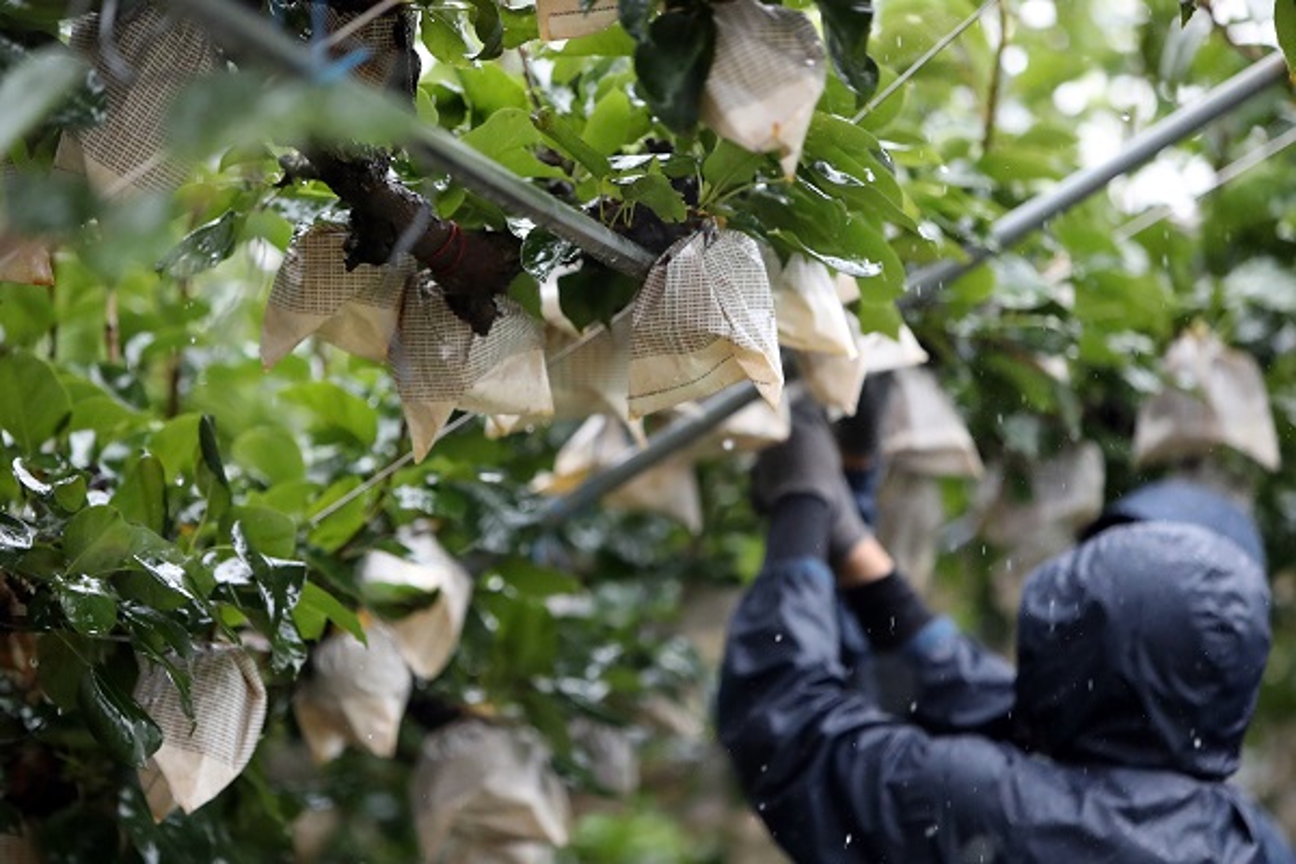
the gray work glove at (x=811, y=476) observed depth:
11 ft.
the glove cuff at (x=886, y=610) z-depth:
11 ft.
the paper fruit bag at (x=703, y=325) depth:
8 ft.
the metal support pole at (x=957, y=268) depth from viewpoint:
10 ft.
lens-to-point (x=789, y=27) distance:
8 ft.
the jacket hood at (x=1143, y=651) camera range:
10 ft.
